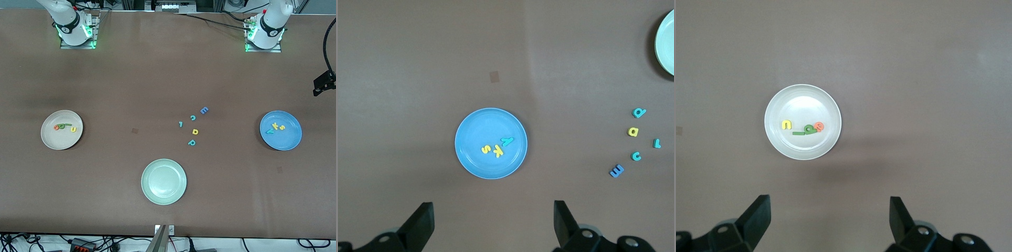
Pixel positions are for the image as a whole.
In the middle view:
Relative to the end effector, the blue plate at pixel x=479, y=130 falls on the left.
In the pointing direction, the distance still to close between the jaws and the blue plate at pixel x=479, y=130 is 41 cm.
